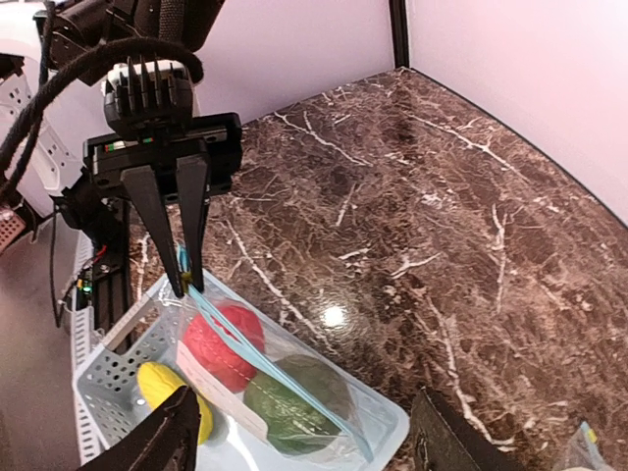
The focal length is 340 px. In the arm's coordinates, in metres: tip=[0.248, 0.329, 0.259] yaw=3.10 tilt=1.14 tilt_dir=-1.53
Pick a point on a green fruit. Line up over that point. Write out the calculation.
Green fruit: pixel (299, 431)
Where the gripper would land: (336, 434)
Error right in the picture ~ -0.020 m
Error up in the picture ~ 0.002 m
Picture right, in the arm's axes = (cos(yaw), sin(yaw)) = (cos(3.10), sin(3.10)) = (-0.999, 0.042)
Picture up, in the arm's axes = (-sin(yaw), cos(yaw)) = (-0.042, -0.999)
Move = error right * picture right + error up * picture up = -0.020 * (-0.999, 0.042) + 0.002 * (-0.042, -0.999) = (0.020, -0.003) m
New position = tip + move = (0.248, 0.329) + (0.020, -0.003) = (0.268, 0.326) m
Distance to move = sqrt(0.020**2 + (-0.003)**2) = 0.02022 m
Lined up to begin with (within 0.02 m)? 0.02022 >= 0.02, so no
